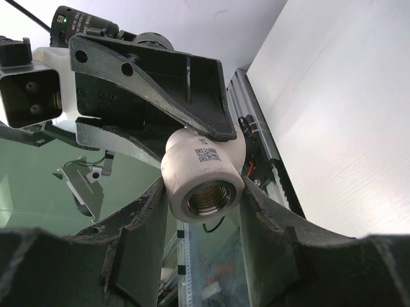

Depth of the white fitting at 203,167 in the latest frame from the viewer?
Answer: 11.1 cm
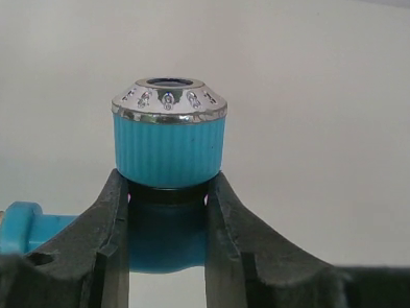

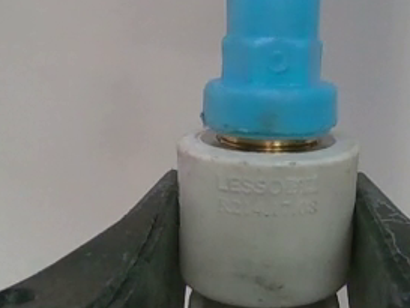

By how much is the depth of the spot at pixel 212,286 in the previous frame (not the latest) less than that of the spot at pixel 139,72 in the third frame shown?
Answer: 38.6 cm
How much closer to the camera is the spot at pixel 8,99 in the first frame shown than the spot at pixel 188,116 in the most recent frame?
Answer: 29.0 cm
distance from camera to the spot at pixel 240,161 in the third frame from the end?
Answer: 14.0 cm
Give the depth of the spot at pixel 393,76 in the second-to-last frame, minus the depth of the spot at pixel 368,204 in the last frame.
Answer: 46.8 cm
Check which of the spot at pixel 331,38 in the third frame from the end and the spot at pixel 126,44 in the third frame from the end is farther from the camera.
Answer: the spot at pixel 331,38 in the third frame from the end
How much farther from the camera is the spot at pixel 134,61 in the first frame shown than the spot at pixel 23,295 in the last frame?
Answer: 8.0 cm
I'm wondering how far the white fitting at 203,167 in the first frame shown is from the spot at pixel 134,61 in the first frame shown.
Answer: 9.4 cm
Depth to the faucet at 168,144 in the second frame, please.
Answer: 12.4 cm
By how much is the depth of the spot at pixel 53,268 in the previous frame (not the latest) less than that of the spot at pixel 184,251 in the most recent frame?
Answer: 5.5 cm
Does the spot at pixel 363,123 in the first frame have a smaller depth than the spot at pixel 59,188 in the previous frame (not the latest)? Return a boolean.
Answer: true
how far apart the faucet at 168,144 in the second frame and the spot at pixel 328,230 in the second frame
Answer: 35.7 cm
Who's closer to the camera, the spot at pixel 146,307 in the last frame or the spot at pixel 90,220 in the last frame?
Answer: the spot at pixel 146,307 in the last frame
